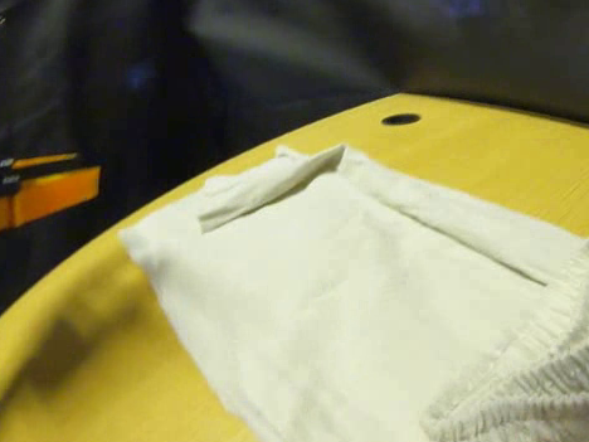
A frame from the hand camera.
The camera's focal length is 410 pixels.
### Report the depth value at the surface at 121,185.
101.5 cm.

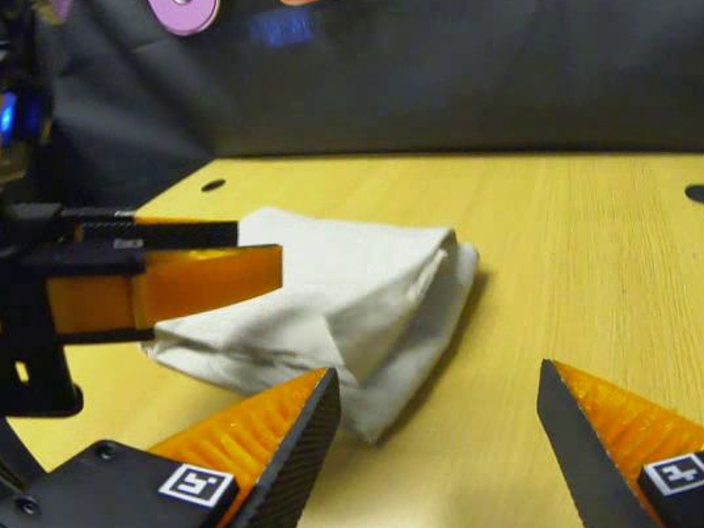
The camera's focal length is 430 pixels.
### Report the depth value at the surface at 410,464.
26.5 cm.

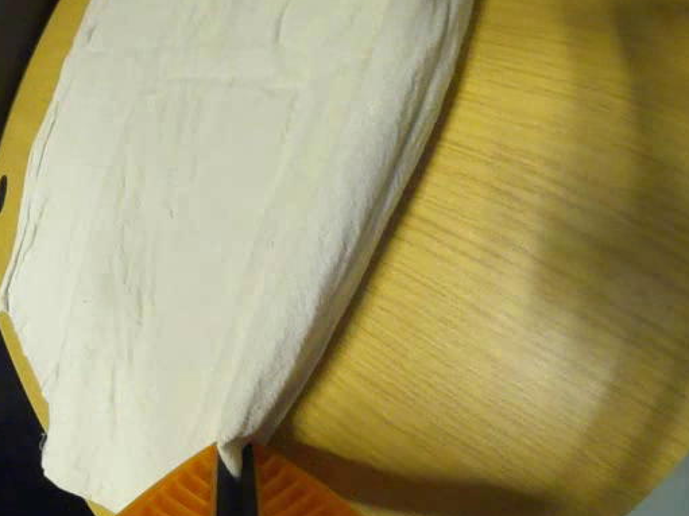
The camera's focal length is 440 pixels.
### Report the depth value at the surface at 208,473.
10.5 cm.

